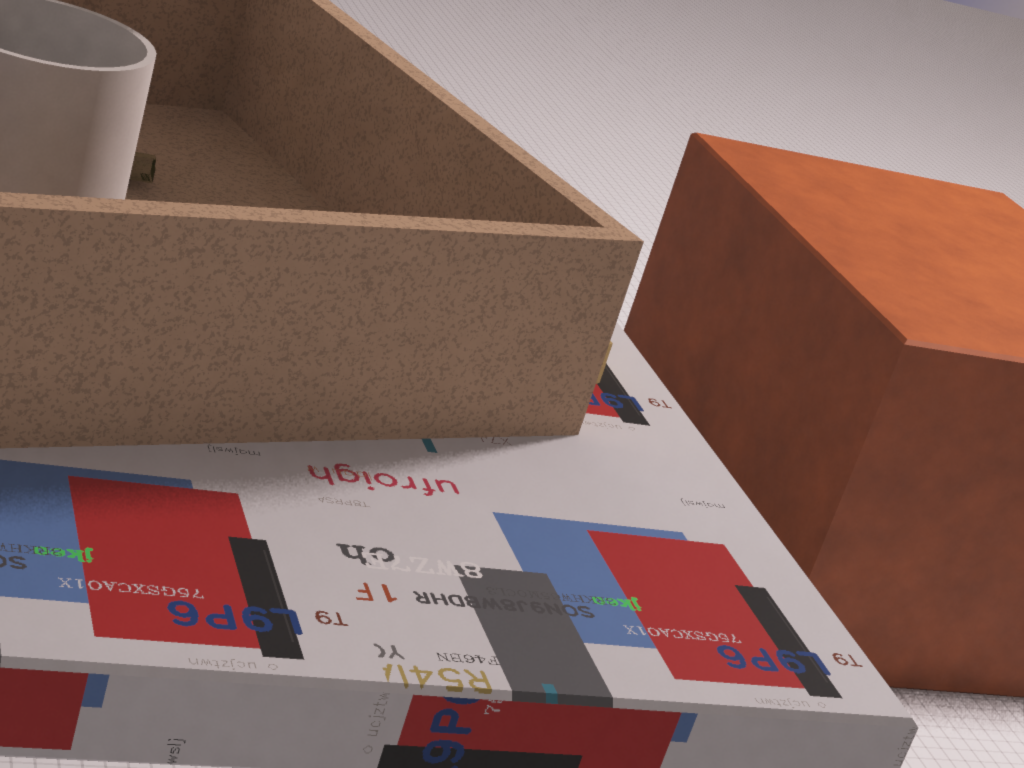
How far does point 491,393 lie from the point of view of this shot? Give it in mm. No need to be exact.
I'd say 630 mm.
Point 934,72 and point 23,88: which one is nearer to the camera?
Point 23,88 is nearer.
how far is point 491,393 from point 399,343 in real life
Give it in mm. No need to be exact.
Roughly 46 mm.
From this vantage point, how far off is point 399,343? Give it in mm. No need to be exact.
The depth is 598 mm.
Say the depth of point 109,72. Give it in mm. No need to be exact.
Maybe 605 mm.
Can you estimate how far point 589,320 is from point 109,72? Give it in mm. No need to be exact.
About 177 mm, straight-line.
